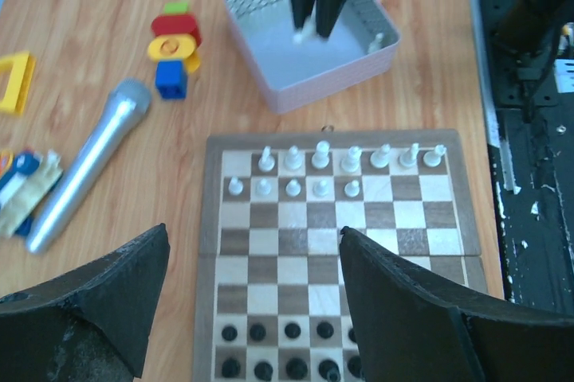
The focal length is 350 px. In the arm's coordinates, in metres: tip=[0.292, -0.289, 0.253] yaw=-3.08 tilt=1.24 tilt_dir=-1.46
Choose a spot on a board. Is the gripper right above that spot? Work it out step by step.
Board: at (271, 286)
Where the gripper would land: (281, 282)
Gap right in the image ≈ -0.010 m
Gap up in the image ≈ -0.004 m
Image right, in the arm's axes = (cos(yaw), sin(yaw)) = (cos(-3.08), sin(-3.08)) = (-0.998, -0.062)
Image up, in the arm's axes = (-sin(yaw), cos(yaw)) = (0.062, -0.998)
Move = gap right · image right + gap up · image up = -0.010 · (-0.998, -0.062) + (-0.004) · (0.062, -0.998) = (0.010, 0.005) m
Target = tip + move = (0.292, -0.289) + (0.010, 0.005) = (0.302, -0.284) m
Length of the move = √(0.010² + 0.005²) = 0.011 m
Lined up (within 0.02 m)? 0.011 < 0.02, so yes
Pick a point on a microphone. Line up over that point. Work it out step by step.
Microphone: at (127, 103)
Where the gripper would land: (281, 282)
Gap right in the image ≈ -0.180 m
Gap up in the image ≈ 0.205 m
Image right, in the arm's axes = (cos(yaw), sin(yaw)) = (cos(-3.08), sin(-3.08)) = (-0.998, -0.062)
Image up, in the arm's axes = (-sin(yaw), cos(yaw)) = (0.062, -0.998)
Move = gap right · image right + gap up · image up = -0.180 · (-0.998, -0.062) + 0.205 · (0.062, -0.998) = (0.192, -0.193) m
Target = tip + move = (0.292, -0.289) + (0.192, -0.193) = (0.484, -0.482) m
Length of the move = √(0.192² + (-0.193)²) = 0.272 m
Lined up before moving (within 0.02 m)? 0.272 ≥ 0.02, so no
